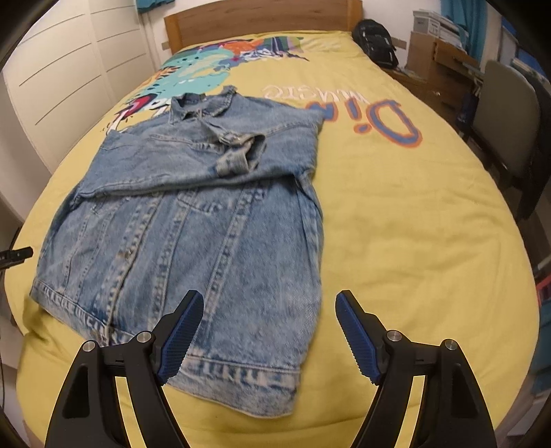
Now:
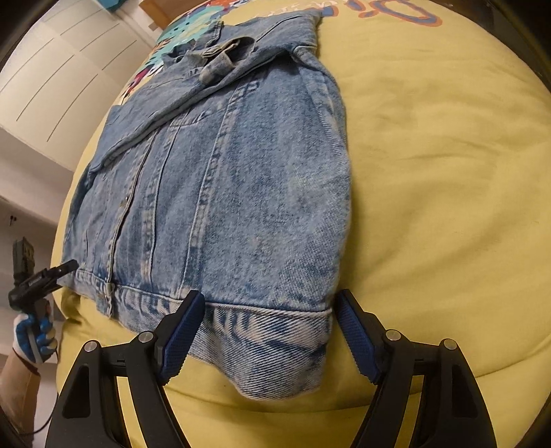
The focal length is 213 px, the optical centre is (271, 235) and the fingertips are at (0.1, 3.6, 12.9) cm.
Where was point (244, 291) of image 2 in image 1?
[249, 357]
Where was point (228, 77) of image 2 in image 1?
[241, 178]
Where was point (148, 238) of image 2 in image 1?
[157, 301]
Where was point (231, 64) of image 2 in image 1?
[246, 167]
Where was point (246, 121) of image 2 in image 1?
[252, 231]
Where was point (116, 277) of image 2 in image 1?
[115, 322]
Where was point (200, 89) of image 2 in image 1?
[214, 178]
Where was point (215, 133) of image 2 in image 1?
[225, 231]
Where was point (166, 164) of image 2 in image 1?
[178, 242]
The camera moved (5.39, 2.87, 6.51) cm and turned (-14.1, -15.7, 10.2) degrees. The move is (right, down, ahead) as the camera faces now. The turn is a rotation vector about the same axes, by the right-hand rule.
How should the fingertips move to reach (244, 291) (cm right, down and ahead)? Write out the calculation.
In image 1: (249, 357)
Lens distortion: large, but it has little effect on this depth
With the camera's turn undone = (249, 357) rotated by (14.1, 15.7, -10.2) degrees = (323, 293)
Parallax in x = 323 − 244 = 79 px
Pixels from centre = 323 − 271 = 52 px
Depth = (focal length × move right − pixels from centre × move ahead) ÷ parallax = (213 × 5.39 − 52 × 6.51) ÷ 79 = (1148.07 − 338.52) ÷ 79 = 809.55 ÷ 79 = 10.2 cm
Right of the camera = (x − centre x) × depth ÷ focal length = (244 − 271) × 10.2 ÷ 213 = -1.3 cm
Down from the camera = (y − centre y) × depth ÷ focal length = (291 − 235) × 10.2 ÷ 213 = 2.7 cm
Offset = (right, down, depth) − fingertips = (-1.3, 2.7, 10.2) − (0.1, 3.6, 12.9) = (-1.4, -0.9, -2.7) cm
Is that point where the fingertips would close? maybe
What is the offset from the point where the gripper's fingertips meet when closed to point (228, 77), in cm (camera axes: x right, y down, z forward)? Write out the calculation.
In image 1: (241, 178)
Lens distortion: too large to triangulate
Estimated depth ≈ 16.3 cm
Right of the camera ≈ -4.2 cm
Down from the camera ≈ -15.6 cm
Offset = (right, down, depth) − fingertips = (-4.2, -15.6, 16.3) − (0.1, 3.6, 12.9) = (-4.3, -19.2, 3.4) cm
Is that point where the fingertips would close? no
